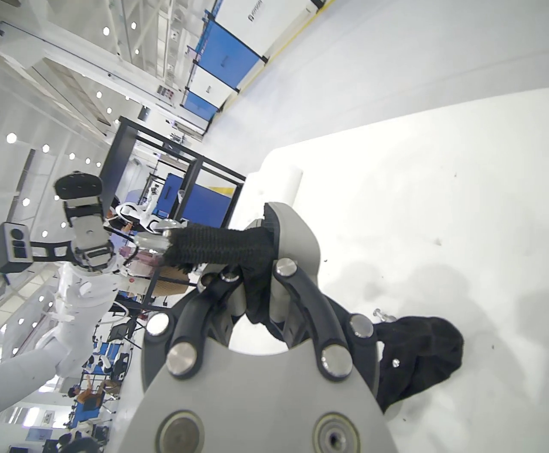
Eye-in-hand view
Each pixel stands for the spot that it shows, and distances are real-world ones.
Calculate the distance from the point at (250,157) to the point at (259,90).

Close to 1579 millimetres.

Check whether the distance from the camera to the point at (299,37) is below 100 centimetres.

no

